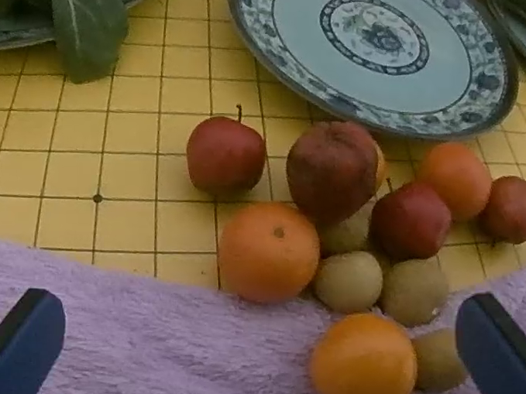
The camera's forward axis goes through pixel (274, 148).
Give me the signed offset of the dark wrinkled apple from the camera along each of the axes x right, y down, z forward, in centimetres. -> 2.3, 0.4, 14.8
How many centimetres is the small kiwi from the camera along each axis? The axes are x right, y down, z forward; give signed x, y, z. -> 6.3, 6.8, 14.3
